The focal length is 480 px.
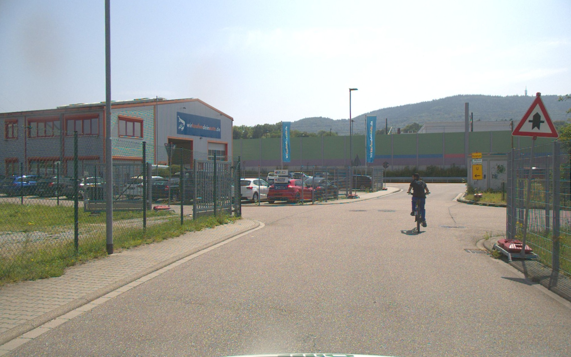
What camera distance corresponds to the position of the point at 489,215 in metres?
18.9

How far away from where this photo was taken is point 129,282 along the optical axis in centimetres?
656

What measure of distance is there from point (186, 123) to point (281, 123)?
17.3m

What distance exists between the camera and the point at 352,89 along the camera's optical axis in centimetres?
3509

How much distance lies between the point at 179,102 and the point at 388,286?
43063 millimetres

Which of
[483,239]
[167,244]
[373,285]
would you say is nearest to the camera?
[373,285]

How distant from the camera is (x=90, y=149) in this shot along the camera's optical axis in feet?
128

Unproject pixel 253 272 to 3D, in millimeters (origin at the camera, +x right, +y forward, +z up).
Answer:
(-576, 7624, -1459)

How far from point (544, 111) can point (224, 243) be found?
22.6ft

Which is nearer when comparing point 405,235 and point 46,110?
point 405,235

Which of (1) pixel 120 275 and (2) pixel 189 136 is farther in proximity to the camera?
(2) pixel 189 136

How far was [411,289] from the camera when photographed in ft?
22.0

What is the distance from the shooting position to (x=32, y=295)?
5.70 m

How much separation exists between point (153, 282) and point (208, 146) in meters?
46.1

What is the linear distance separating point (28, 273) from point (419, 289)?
5.43 metres

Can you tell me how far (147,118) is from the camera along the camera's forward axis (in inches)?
1697

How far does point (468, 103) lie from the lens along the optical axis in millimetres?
68919

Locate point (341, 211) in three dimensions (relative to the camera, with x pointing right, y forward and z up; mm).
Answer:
(2201, 20411, -1440)

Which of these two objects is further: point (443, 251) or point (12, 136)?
point (12, 136)

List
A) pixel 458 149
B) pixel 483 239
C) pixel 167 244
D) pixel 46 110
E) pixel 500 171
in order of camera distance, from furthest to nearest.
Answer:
pixel 458 149 > pixel 46 110 > pixel 500 171 > pixel 483 239 > pixel 167 244

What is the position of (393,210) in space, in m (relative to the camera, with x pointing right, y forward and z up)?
(4.49, 20.85, -1.44)

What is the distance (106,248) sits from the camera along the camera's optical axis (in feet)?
28.8

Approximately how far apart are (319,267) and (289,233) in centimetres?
461
